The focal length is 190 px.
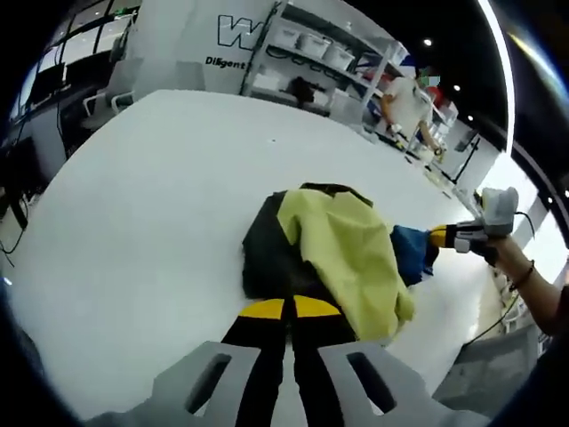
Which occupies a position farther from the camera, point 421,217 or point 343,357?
point 421,217

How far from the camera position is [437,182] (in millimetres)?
1064

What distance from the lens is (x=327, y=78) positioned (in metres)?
2.32

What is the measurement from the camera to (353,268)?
0.557ft

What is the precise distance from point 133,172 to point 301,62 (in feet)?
9.15

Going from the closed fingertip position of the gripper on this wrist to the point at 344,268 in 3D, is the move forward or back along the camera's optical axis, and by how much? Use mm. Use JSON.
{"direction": "forward", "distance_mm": 42}

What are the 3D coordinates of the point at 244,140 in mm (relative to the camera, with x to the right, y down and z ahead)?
(-100, -167, 400)

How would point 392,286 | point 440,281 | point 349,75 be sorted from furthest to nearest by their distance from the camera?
point 349,75 → point 440,281 → point 392,286

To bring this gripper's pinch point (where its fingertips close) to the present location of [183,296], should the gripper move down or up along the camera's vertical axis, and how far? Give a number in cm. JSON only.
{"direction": "down", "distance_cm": 2.3}

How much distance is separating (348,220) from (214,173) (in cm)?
21.3

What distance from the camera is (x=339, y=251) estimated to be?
6.91 inches

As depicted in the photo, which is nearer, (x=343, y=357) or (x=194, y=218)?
(x=343, y=357)

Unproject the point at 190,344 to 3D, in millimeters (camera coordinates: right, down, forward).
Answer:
(-79, 105, 110)

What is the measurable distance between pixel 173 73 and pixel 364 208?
2.01 meters

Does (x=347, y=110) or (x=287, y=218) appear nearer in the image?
(x=287, y=218)

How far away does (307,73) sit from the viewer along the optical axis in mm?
2168

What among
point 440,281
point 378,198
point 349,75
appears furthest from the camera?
point 349,75

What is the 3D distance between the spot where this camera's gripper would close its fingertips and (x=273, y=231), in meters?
0.07

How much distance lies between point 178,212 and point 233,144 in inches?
8.80

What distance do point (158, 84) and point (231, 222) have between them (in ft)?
6.48

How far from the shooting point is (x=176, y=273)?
0.15 metres

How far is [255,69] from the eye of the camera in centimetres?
150.3

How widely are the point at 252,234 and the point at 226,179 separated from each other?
130mm

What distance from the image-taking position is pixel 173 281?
0.470 feet

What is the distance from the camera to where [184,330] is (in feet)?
0.38

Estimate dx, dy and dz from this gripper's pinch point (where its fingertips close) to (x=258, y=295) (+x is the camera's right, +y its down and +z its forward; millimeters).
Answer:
(-26, 26, 39)

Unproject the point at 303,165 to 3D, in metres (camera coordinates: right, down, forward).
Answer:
(0.032, -0.104, 0.396)
